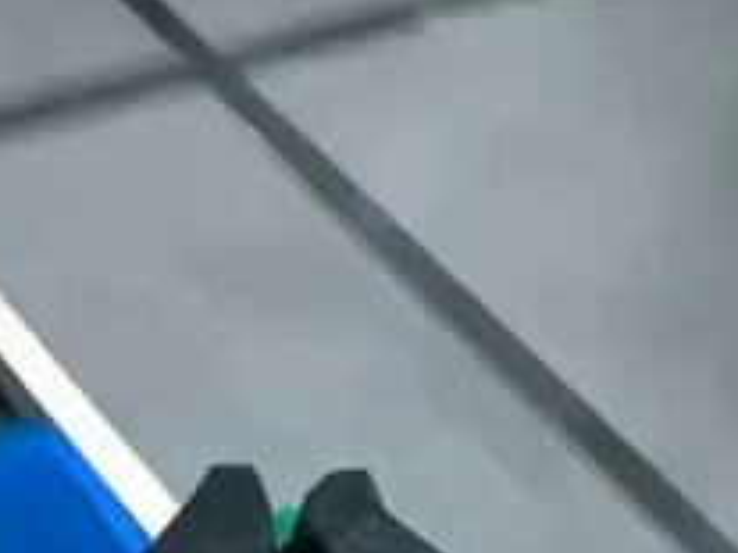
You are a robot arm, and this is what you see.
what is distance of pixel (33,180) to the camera About 1.58 metres.
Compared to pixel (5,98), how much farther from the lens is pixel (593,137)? About 0.45 metres.
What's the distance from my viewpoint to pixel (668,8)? About 2.58 metres.
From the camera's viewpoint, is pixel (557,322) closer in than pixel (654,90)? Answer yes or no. Yes.
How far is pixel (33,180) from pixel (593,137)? About 1.02 metres.
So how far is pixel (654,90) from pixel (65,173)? About 1.20 metres.
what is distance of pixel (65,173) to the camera About 1.61 metres.
